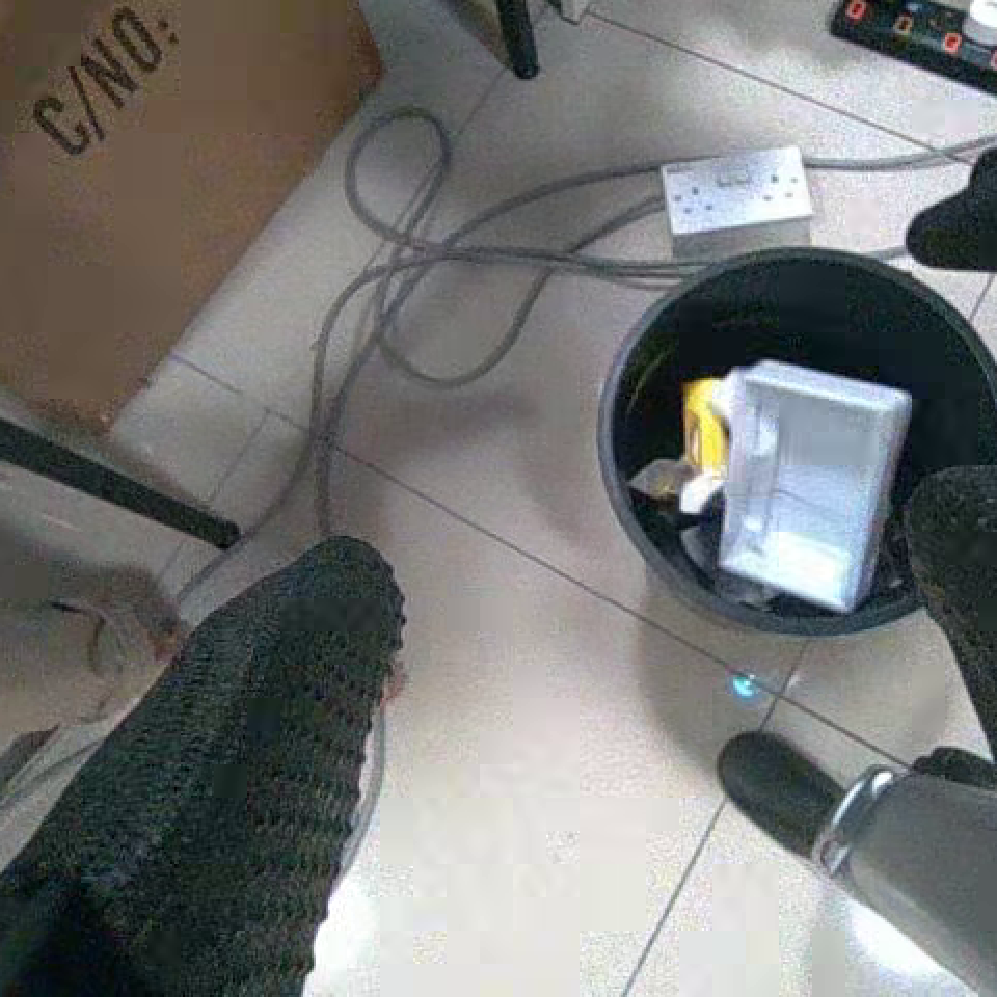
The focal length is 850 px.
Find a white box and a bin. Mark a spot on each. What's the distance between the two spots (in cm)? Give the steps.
White box: at (809, 489), depth ≈ 55.2 cm
Bin: at (647, 364), depth ≈ 55.7 cm
Difference in the image plane ≈ 13.3 cm
Depth difference = 55.7 - 55.2 = 0.5 cm
Distance = √(difference in the image plane² + depth difference²) = √(13.3² + 0.5²) = 13.3 cm
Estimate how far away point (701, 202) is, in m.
0.771
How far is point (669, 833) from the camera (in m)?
0.672
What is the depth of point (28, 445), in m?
0.537
